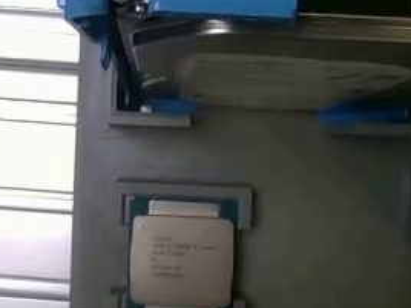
between the spot at pixel (232,8) and the cpu located at (181,256) which is further from camera Answer: The cpu located at (181,256).
The spot at pixel (285,92) is how far from the cpu located at (181,256) in cm? No need to be exact. Answer: 8 cm.
Tell which is farther away: the spot at pixel (269,126) or the spot at pixel (285,92). Answer: The spot at pixel (269,126).
camera distance: the spot at pixel (336,268) less than the spot at pixel (353,31)? Answer: No.
